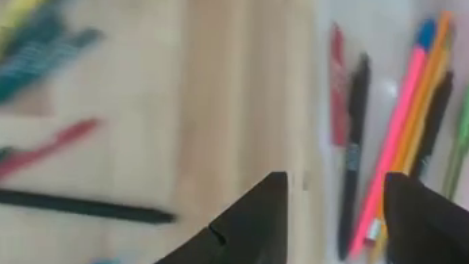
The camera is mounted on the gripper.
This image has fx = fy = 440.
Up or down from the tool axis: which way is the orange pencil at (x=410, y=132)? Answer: down
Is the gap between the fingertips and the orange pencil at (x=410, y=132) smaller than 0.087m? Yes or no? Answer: no
